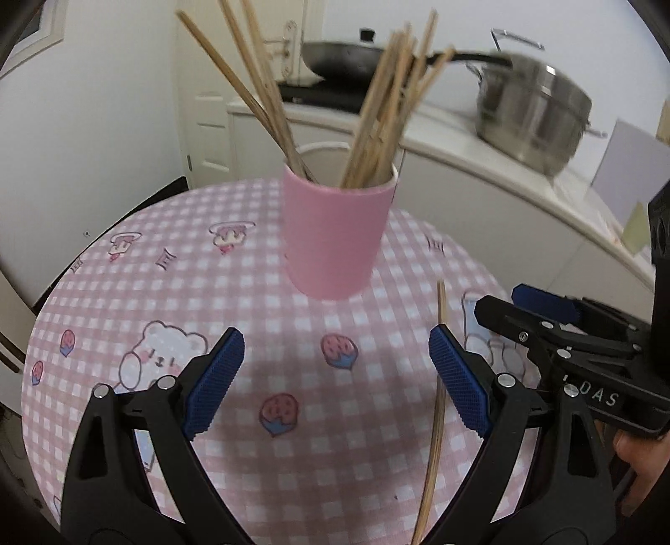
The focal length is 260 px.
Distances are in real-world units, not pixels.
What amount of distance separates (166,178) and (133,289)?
61.89 inches

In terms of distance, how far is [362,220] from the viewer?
0.535 ft

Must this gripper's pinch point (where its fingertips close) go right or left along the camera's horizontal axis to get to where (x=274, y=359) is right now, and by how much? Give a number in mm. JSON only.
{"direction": "left", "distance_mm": 46}

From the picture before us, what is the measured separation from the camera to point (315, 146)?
0.630ft

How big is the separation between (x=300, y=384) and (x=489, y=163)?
42.1cm

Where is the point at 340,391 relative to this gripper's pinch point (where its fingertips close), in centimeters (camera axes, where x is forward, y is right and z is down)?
(3.5, 0.2, 5.9)

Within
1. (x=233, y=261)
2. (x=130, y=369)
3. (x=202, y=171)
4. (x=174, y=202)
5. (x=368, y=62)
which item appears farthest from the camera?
(x=202, y=171)

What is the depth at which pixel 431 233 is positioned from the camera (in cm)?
30.2

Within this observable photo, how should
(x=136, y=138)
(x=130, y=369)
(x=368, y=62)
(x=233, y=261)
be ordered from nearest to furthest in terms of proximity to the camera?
(x=130, y=369) → (x=233, y=261) → (x=368, y=62) → (x=136, y=138)

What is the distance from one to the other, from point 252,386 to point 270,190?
0.252 m

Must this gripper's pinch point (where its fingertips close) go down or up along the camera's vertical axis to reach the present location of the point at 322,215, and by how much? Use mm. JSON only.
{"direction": "up", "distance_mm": 61}

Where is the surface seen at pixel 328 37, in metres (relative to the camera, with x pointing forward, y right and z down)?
(0.659, -0.033, -0.770)

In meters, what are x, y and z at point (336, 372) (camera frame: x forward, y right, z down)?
(0.176, -0.001, 0.082)

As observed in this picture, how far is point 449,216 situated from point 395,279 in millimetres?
243

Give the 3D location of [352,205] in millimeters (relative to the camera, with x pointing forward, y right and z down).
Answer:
(151, 9, -31)

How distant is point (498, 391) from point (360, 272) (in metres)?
0.151

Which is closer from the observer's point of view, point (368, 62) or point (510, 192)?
point (510, 192)

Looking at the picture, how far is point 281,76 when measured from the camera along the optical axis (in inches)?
32.42

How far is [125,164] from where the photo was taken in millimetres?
1029

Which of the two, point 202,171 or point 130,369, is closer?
point 130,369

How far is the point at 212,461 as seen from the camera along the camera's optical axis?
11.5 cm

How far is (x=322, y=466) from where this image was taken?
12.5cm

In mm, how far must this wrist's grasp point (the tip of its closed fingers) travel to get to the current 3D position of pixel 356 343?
72

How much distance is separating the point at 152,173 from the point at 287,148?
5.318ft

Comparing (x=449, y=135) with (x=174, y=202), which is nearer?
(x=174, y=202)

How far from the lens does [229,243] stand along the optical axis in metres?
0.256

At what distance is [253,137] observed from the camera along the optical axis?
1.597ft
